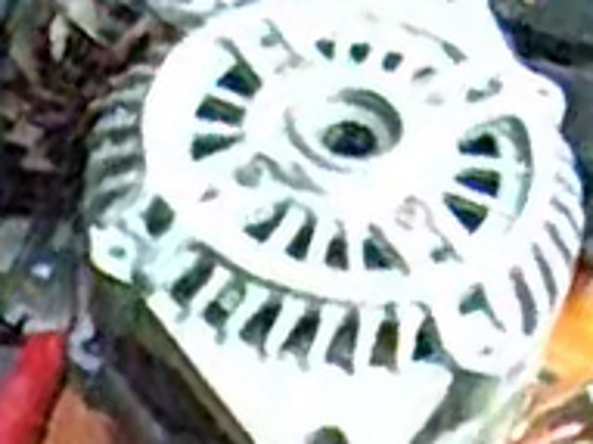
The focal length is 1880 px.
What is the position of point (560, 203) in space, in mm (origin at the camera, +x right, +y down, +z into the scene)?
(74, -5, 523)

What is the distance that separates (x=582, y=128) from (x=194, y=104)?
0.13m

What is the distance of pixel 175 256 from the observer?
0.49 meters

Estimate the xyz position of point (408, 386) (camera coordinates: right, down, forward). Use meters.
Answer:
(0.029, 0.042, 0.484)

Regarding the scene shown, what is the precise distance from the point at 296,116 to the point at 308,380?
0.08m

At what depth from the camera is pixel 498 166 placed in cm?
52.2

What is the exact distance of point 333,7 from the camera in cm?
55.3

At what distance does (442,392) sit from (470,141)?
0.08 m

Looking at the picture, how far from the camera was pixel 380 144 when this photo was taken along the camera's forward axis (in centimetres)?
51.5

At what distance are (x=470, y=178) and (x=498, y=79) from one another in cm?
3.8

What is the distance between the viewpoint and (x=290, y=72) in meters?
0.53

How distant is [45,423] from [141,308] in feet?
0.47

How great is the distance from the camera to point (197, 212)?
495 mm

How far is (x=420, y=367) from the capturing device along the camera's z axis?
48.5cm

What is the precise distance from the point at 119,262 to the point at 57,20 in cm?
14.2

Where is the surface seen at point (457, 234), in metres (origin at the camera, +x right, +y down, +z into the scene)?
(0.043, 0.003, 0.501)

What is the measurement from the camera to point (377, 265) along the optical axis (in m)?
0.49

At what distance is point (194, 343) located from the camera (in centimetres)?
48.9
